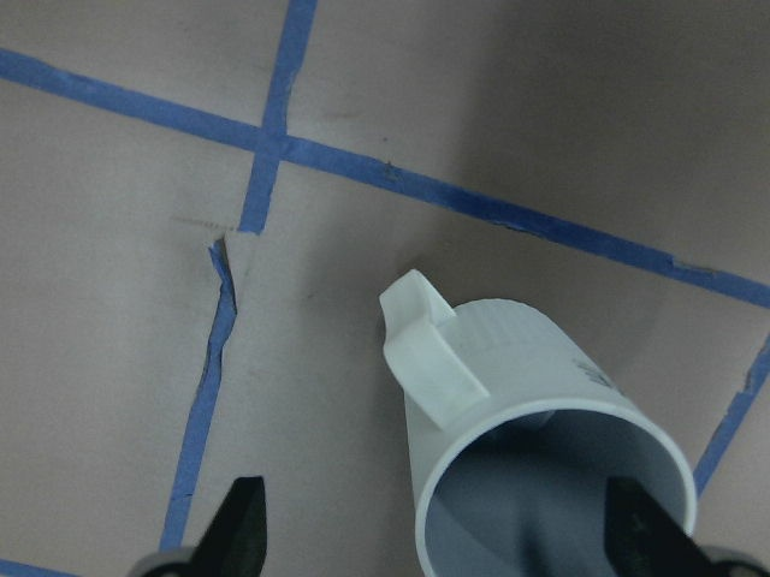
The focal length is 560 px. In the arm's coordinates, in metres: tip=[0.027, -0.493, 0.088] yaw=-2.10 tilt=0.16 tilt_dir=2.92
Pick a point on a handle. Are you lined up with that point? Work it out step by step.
Handle: at (431, 373)
Where the gripper would land: (431, 490)
Offset right in the picture ~ 0.001 m
Offset up in the picture ~ 0.032 m
Picture right, in the arm's axes = (cos(yaw), sin(yaw)) = (cos(-2.10), sin(-2.10)) = (-0.505, -0.863)
Picture up, in the arm's axes = (-sin(yaw), cos(yaw)) = (0.863, -0.505)
Move = offset right * picture right + offset up * picture up = 0.001 * (-0.505, -0.863) + 0.032 * (0.863, -0.505) = (0.027, -0.017) m
Target = tip + move = (0.027, -0.493) + (0.027, -0.017) = (0.054, -0.510) m
Length of the move = sqrt(0.027**2 + (-0.017)**2) = 0.032 m
Lined up (within 0.02 m)? 0.032 >= 0.02, so no
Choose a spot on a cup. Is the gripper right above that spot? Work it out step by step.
Cup: at (520, 427)
Where the gripper would land: (431, 490)
Offset right in the picture ~ 0.049 m
Offset up in the picture ~ -0.027 m (measured parallel to the ground, though from here the point appears above the landing spot)
Picture right, in the arm's axes = (cos(yaw), sin(yaw)) = (cos(-2.10), sin(-2.10)) = (-0.505, -0.863)
Picture up, in the arm's axes = (-sin(yaw), cos(yaw)) = (0.863, -0.505)
Move = offset right * picture right + offset up * picture up = 0.049 * (-0.505, -0.863) + (-0.027) * (0.863, -0.505) = (-0.048, -0.029) m
Target = tip + move = (0.027, -0.493) + (-0.048, -0.029) = (-0.021, -0.522) m
Length of the move = sqrt((-0.048)**2 + (-0.029)**2) = 0.056 m
Lined up (within 0.02 m)? 0.056 >= 0.02, so no
